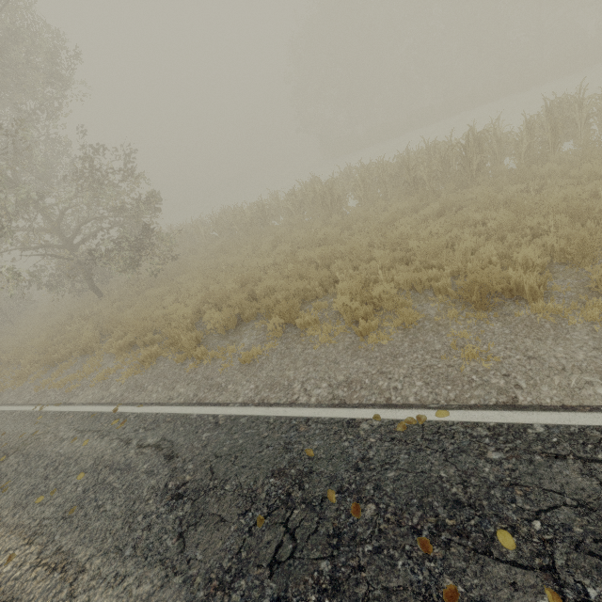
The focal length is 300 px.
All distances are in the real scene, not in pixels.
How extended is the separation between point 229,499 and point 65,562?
2254 mm

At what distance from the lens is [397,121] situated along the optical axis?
111 ft

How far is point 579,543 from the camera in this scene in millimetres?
2318

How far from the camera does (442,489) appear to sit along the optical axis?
2.97 metres

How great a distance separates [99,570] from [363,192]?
13.3 metres

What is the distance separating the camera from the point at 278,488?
142 inches

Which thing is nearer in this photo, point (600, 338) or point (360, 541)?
point (360, 541)

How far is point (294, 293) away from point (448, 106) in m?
31.9

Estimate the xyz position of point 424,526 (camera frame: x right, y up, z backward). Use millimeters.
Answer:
(1137, -2071, -2768)

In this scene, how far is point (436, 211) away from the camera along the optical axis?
31.3 feet

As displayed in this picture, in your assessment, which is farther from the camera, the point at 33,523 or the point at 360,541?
the point at 33,523

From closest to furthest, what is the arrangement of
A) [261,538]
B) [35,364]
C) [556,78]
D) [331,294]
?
[261,538] < [331,294] < [35,364] < [556,78]

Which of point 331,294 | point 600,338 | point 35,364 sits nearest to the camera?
point 600,338

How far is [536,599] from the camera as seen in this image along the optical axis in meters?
2.16

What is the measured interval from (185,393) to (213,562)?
3634 millimetres

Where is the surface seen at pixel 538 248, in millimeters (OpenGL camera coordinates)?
(4617, 1015, -5852)

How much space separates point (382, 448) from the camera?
3582mm

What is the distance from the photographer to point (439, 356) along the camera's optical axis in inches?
184

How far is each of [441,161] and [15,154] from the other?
55.1 ft

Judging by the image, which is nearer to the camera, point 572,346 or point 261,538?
point 261,538

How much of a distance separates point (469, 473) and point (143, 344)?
915cm
